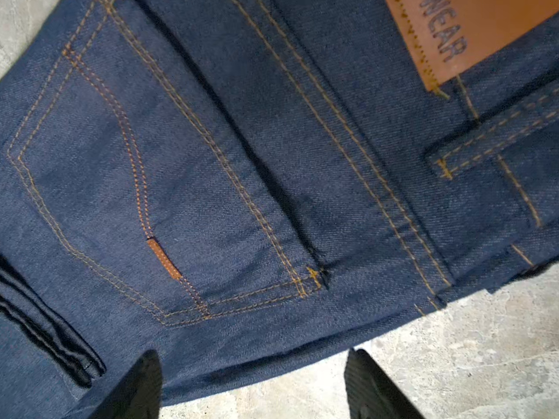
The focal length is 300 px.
Suppose the image were accidentally flipped left-to-right. On which side of centre would the back pocket then be, right or left?

Right

Would the back pocket survive a crop that discards the right half of the image?

Yes

